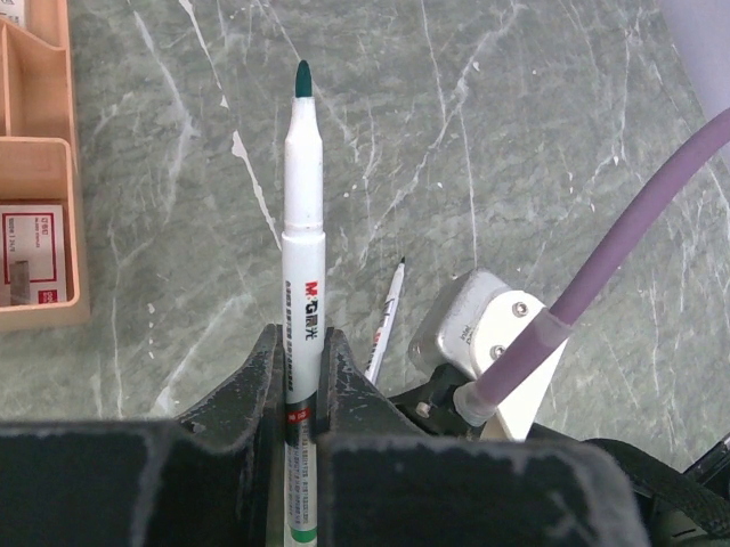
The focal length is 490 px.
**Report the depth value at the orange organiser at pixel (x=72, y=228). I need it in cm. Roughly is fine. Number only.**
23

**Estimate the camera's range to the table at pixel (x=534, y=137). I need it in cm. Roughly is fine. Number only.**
51

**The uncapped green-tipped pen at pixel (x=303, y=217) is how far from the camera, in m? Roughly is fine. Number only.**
0.10

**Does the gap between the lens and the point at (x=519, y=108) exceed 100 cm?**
no

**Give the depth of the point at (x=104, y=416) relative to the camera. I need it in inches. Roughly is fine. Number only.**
12

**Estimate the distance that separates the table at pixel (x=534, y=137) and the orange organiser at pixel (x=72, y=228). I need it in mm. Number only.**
436

